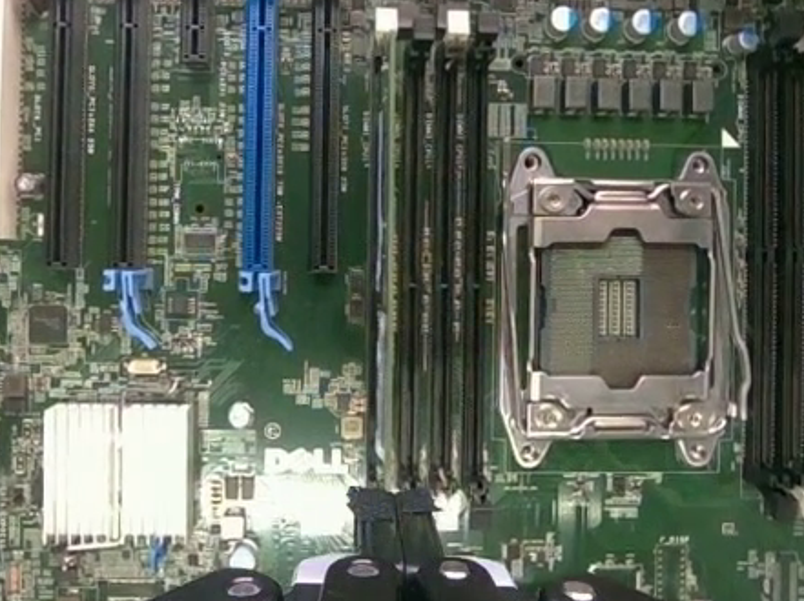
The heatsink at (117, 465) lies, in relation to the CPU socket, on the left side of it in the image.
To place the heatsink at the metal CPU bracket, the robot would have to move it horizontally to the right in the image.
For the CPU socket versus the heatsink in the camera frame, the vertical direction is up.
